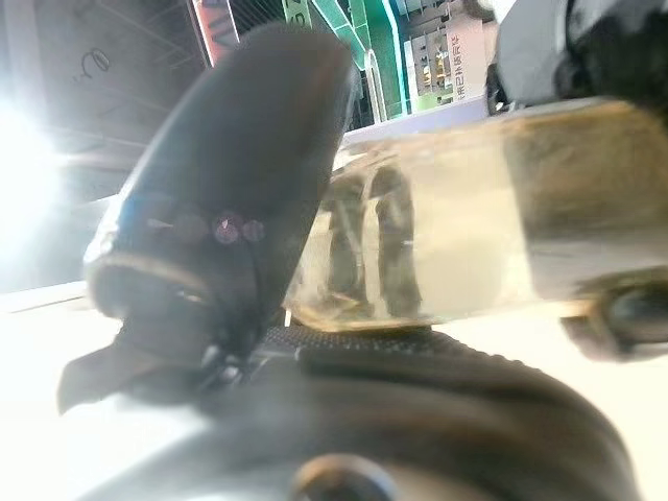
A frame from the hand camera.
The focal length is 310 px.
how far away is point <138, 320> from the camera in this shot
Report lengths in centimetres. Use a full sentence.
Point <138, 320> lies at roughly 6.0cm from the camera.

